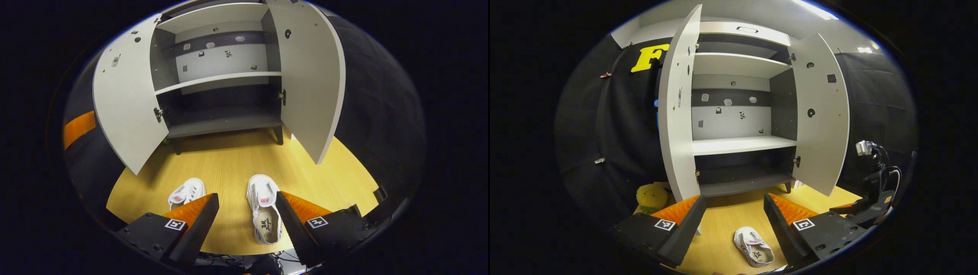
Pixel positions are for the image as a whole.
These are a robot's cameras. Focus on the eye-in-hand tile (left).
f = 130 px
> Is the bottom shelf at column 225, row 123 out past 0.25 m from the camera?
yes
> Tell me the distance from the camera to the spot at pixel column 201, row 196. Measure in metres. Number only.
0.284
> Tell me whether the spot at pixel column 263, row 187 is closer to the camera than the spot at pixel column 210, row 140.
yes
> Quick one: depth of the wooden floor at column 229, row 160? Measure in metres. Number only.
0.457
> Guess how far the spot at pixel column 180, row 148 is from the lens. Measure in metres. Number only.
0.514
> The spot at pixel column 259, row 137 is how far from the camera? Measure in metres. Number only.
0.572
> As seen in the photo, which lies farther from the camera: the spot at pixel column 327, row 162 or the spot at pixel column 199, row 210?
spot at pixel column 327, row 162
